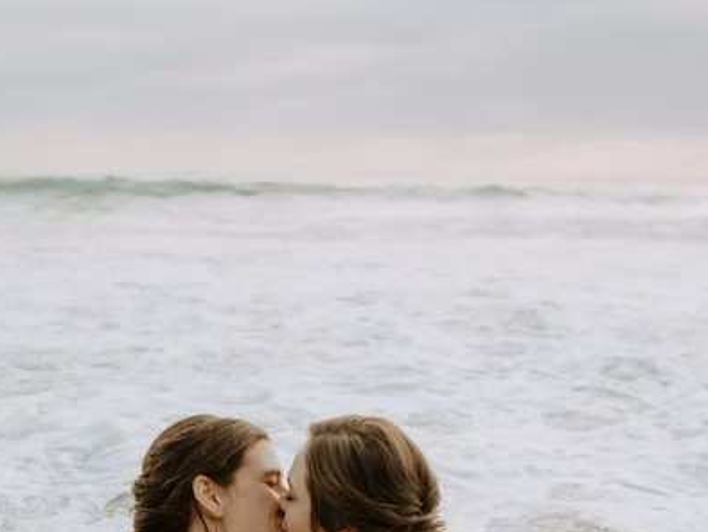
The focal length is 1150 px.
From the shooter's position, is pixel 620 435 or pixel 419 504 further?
pixel 620 435

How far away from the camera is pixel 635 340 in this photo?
13.8 m

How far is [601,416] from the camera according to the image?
1029cm

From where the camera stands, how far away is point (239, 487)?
322 centimetres

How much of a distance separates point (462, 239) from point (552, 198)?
65.6ft

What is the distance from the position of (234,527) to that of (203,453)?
0.22m

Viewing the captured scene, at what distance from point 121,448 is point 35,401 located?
174 cm

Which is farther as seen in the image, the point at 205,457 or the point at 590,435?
the point at 590,435

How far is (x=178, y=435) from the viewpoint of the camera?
3.24 meters

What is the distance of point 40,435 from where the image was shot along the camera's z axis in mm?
9023

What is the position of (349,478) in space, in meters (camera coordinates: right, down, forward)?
(-0.01, 0.56, 3.01)

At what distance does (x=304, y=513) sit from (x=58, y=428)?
21.6 feet

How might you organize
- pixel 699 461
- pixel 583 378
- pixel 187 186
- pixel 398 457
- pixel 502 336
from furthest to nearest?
pixel 187 186 > pixel 502 336 > pixel 583 378 > pixel 699 461 > pixel 398 457

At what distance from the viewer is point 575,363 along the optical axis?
12.4m

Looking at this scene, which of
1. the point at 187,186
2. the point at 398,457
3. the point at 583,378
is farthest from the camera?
the point at 187,186

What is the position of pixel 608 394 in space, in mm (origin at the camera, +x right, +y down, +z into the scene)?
(2422, 1225, 11098)

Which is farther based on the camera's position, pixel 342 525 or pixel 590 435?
pixel 590 435

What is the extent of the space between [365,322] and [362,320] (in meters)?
0.15

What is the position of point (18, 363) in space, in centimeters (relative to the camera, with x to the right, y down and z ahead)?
(-345, 101, 1171)

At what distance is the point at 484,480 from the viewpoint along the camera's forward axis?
8.33 metres

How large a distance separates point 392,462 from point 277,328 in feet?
36.8

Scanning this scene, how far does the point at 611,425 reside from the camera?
9997 millimetres

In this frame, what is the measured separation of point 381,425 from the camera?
3.05 m
